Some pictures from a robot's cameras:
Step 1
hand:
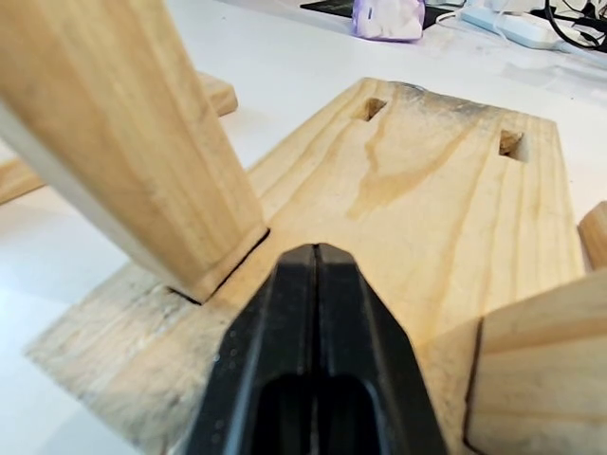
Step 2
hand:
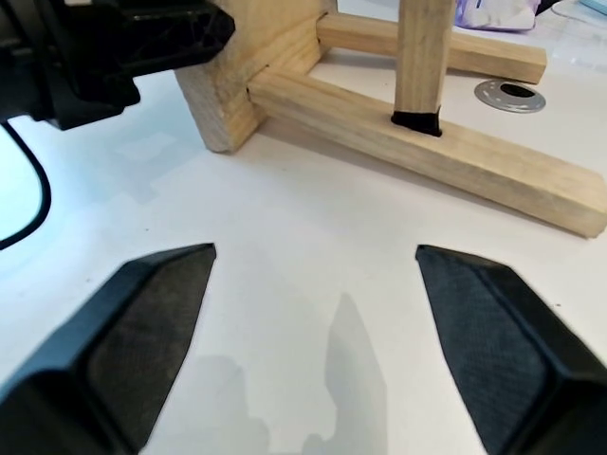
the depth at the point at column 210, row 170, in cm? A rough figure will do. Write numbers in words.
twenty-one centimetres

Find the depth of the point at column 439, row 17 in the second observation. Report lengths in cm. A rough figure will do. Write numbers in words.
fifteen centimetres

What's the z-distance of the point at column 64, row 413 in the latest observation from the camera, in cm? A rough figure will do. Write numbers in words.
five centimetres

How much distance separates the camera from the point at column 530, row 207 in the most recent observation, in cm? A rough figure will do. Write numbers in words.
seventeen centimetres

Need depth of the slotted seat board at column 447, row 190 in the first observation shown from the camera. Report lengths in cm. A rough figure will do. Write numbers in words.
thirteen centimetres

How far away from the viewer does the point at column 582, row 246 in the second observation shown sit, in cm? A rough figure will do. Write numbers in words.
sixteen centimetres

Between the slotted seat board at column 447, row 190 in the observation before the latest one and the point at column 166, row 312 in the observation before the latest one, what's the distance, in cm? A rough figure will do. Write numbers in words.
twelve centimetres

